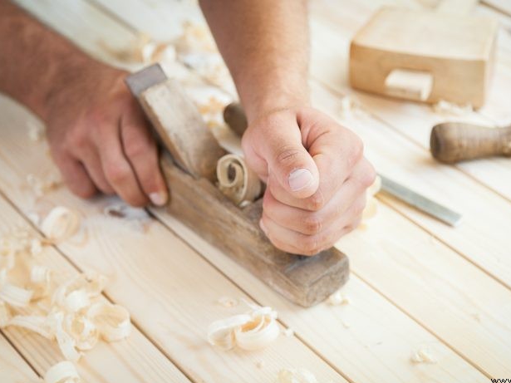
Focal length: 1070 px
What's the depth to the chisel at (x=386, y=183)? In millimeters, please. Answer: 882 mm.
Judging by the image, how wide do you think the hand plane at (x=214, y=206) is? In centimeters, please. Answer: 5.9 cm.
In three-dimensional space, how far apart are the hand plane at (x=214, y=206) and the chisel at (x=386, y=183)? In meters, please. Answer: 0.157 m.
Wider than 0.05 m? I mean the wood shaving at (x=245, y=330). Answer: Nope.
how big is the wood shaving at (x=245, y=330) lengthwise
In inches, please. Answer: 2.0 in.
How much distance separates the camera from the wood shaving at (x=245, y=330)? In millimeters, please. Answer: 766 mm.
